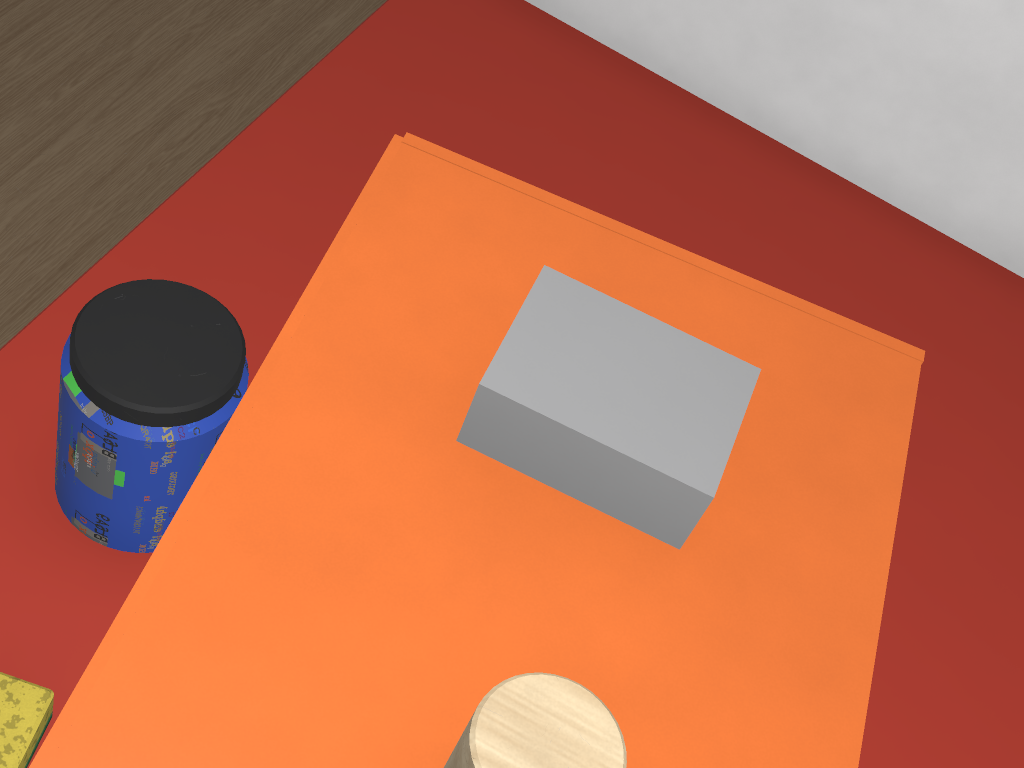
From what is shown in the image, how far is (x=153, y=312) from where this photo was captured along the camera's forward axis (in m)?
0.728

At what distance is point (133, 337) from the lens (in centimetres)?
71.5

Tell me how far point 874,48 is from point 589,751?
0.806m

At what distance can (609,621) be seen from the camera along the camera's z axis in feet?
1.439

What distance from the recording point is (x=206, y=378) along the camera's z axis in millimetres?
712

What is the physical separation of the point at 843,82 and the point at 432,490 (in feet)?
2.419

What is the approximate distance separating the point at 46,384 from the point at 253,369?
0.385ft

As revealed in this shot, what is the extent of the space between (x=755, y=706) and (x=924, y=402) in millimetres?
623

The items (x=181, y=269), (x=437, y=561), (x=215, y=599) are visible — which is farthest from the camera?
(x=181, y=269)

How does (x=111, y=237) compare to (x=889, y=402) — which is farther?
(x=111, y=237)

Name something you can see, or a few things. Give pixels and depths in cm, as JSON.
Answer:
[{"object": "jar", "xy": [143, 406], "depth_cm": 69.3}]

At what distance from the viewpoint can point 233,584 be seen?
41.4 centimetres

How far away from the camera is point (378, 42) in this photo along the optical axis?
109.5cm

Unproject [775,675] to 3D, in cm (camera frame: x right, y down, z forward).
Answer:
(7.8, 8.6, 44.2)

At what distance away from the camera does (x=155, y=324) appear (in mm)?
723

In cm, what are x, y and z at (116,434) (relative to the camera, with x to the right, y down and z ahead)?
(-18.6, 2.4, 70.4)

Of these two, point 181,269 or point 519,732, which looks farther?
point 181,269

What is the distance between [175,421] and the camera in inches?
27.68
